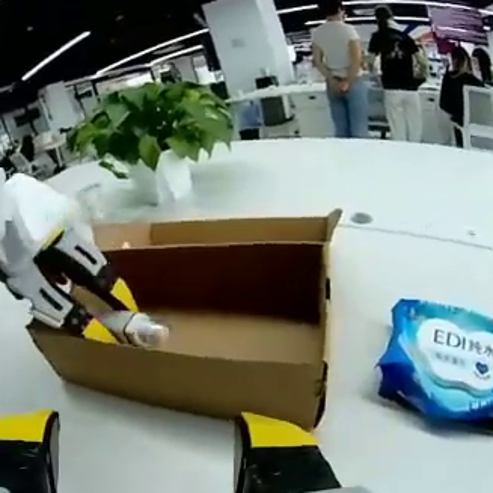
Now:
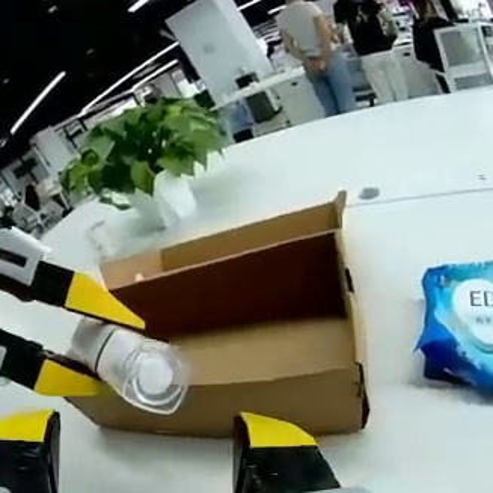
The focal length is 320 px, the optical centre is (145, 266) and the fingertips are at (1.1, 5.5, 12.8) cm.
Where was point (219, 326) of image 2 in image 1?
[196, 304]
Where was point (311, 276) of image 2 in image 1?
[292, 279]
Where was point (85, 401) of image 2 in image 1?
[52, 353]
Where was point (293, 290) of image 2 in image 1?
[272, 287]
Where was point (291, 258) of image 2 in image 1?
[277, 259]
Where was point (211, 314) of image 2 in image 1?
[190, 293]
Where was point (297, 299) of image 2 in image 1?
[275, 295]
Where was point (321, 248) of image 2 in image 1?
[307, 256]
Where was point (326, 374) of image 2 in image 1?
[291, 367]
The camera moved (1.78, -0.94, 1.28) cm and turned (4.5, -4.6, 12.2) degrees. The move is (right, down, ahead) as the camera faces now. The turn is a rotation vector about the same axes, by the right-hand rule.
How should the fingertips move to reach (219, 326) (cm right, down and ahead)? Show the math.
Same point in image 1: (196, 304)
Lens distortion: too large to triangulate
Depth by eye ≈ 38.1 cm
Right of the camera ≈ 9.0 cm
Down from the camera ≈ 7.4 cm
From the fingertips = (right, down, depth) − fingertips = (9.0, 7.4, 38.1) − (1.1, 5.5, 12.8) = (7.9, 1.9, 25.3) cm
Between the fingers? no
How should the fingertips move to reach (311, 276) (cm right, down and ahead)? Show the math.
Same point in image 1: (292, 279)
Lens distortion: too large to triangulate
Depth by eye ≈ 29.1 cm
Right of the camera ≈ 16.6 cm
Down from the camera ≈ 1.0 cm
From the fingertips = (right, down, depth) − fingertips = (16.6, 1.0, 29.1) − (1.1, 5.5, 12.8) = (15.5, -4.5, 16.3) cm
Between the fingers? no
